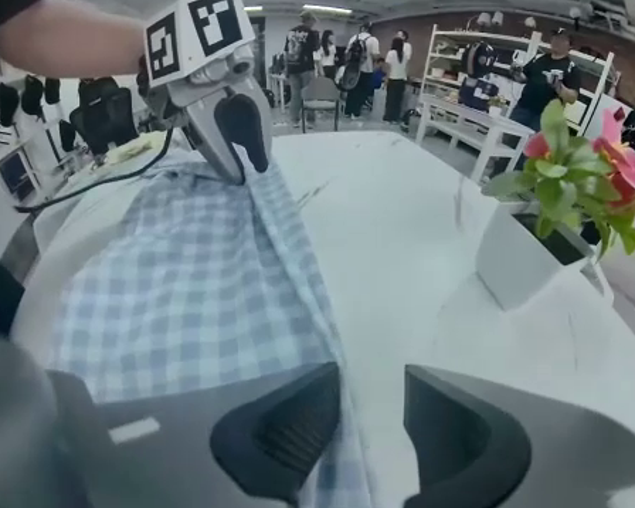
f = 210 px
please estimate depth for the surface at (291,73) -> ~98.7 inches
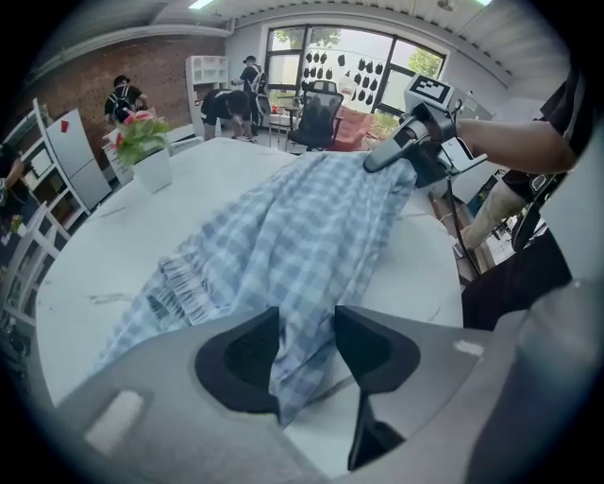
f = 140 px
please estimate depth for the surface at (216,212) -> ~6.3 inches
